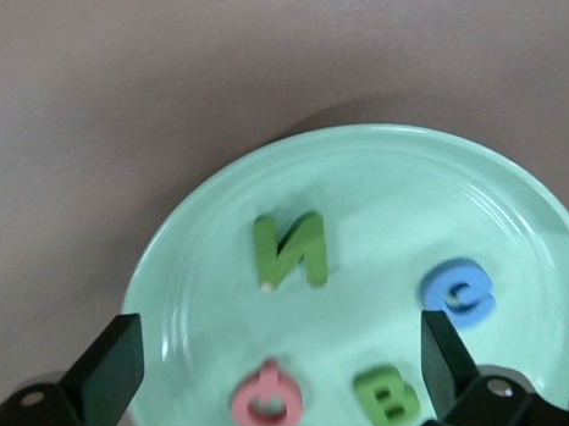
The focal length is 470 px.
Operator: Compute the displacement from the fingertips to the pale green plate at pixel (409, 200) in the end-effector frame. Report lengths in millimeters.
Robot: right 52 mm, up 33 mm and forward 39 mm
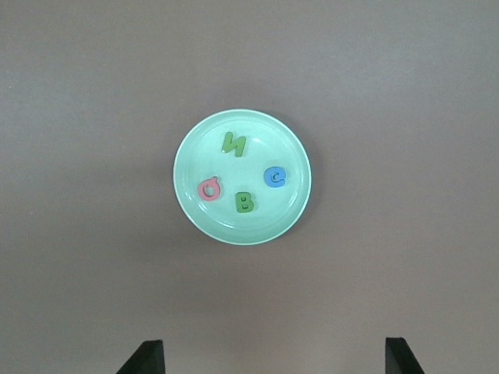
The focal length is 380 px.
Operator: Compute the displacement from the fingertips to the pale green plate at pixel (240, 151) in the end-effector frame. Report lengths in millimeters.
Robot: left 72 mm, up 98 mm and forward 401 mm
